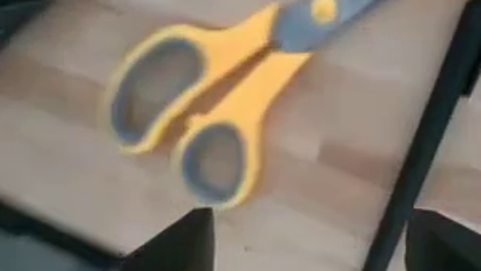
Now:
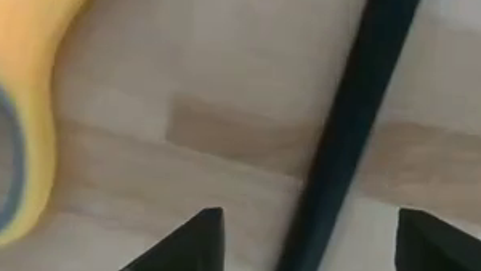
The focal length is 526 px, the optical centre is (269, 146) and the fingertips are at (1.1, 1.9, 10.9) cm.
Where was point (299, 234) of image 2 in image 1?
[387, 222]
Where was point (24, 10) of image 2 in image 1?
[253, 92]
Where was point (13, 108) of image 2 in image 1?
[242, 138]
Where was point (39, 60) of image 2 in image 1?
[258, 116]
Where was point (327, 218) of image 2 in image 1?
[403, 214]
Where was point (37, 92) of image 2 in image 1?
[256, 131]
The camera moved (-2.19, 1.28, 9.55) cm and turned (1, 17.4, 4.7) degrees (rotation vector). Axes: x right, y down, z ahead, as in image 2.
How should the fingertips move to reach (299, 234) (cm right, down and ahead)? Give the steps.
In image 1: (387, 222)
Lens distortion: small
With the camera's turn undone = (387, 222) rotated by (-1, -17.4, -4.7) degrees = (232, 226)
Shift in x = 232 - 299 = -67 px
Pixels from centre = 232 - 269 = -37 px
Depth = (focal length × move right - pixels from centre × move ahead) / shift = (526 × (-2.19) - (-37) × 9.55) / (-67) = (-1151.94 - (-353.35)) / (-67) = -798.59 / (-67) = 11.9 cm
Right of the camera = (x - centre x) × depth / focal length = (299 - 269) × 11.9 / 526 = 0.7 cm
Down from the camera = (y - centre y) × depth / focal length = (234 - 146) × 11.9 / 526 = 2.0 cm
Offset = (right, down, depth) - fingertips = (0.7, 2.0, 11.9) - (1.1, 1.9, 10.9) = (-0.4, 0.1, 1.0) cm
Between the fingers? maybe
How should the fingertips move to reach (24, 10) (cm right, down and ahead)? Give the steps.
In image 1: (253, 92)
Lens distortion: small
With the camera's turn undone = (253, 92) rotated by (-1, -17.4, -4.7) degrees = (82, 107)
Shift in y = 107 - 10 = 97 px
Pixels from centre = 107 - 146 = -39 px
Depth = (focal length × move down - pixels from centre × move ahead) / shift = (526 × 1.28 - (-39) × 9.55) / 97 = (673.28 - (-372.45)) / 97 = 1045.73 / 97 = 10.8 cm
Right of the camera = (x - centre x) × depth / focal length = (24 - 269) × 10.8 / 526 = -5.0 cm
Down from the camera = (y - centre y) × depth / focal length = (10 - 146) × 10.8 / 526 = -2.8 cm
Offset = (right, down, depth) - fingertips = (-5.0, -2.8, 10.8) - (1.1, 1.9, 10.9) = (-6.1, -4.7, -0.1) cm
Between the fingers? no
